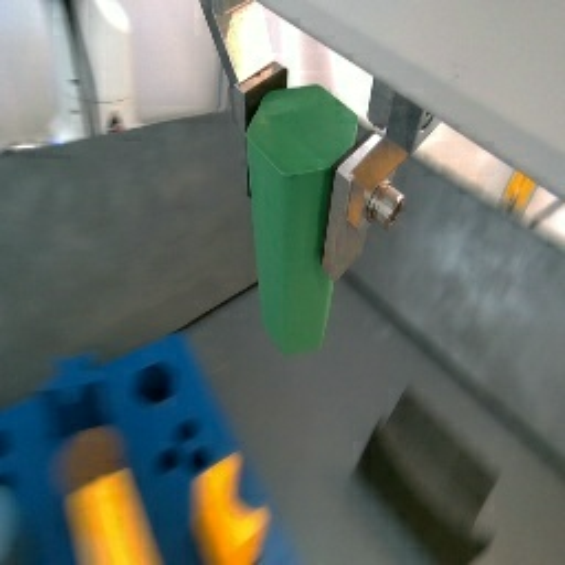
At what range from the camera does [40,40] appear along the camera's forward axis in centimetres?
78.0

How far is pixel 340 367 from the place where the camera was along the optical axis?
1.605 ft

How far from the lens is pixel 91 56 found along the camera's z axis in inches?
19.00

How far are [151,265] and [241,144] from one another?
21.1cm

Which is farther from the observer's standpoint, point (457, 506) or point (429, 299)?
point (429, 299)

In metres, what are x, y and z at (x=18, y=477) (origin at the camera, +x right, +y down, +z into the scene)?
(-0.212, 0.119, 0.282)

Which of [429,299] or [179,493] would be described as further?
[429,299]

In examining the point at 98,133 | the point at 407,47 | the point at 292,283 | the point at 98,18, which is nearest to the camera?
the point at 407,47

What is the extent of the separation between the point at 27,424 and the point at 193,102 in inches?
33.74

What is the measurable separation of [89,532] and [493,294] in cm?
55.3

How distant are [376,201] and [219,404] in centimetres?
34.9

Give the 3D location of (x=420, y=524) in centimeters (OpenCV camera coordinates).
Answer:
(14.6, 18.2, 34.6)

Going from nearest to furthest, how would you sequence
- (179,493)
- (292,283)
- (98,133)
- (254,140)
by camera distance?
(254,140)
(292,283)
(179,493)
(98,133)

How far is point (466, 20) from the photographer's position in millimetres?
63

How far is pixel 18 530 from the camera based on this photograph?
0.25 metres

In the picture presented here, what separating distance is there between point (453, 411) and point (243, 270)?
338 mm

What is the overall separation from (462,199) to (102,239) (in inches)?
21.36

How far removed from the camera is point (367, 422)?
0.44m

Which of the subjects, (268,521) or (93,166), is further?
(93,166)

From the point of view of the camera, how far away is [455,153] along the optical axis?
24.80 inches

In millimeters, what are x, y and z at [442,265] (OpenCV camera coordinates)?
(269, -23, 555)

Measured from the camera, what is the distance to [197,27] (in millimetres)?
925

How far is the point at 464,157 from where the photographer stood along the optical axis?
623mm
